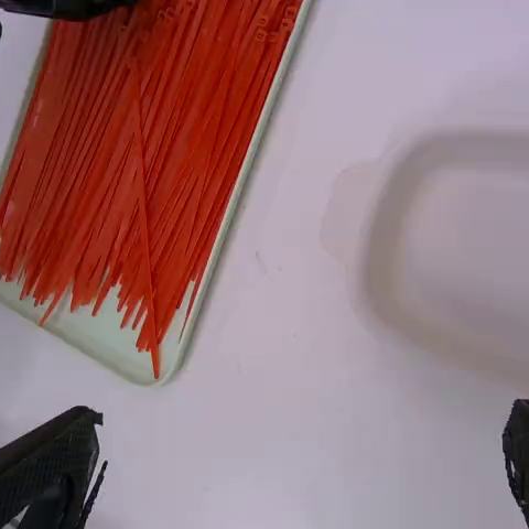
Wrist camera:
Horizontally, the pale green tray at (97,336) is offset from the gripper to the left.
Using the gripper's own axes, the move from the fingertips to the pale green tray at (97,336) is 17.8 cm left, 14.1 cm down and 23.8 cm forward.
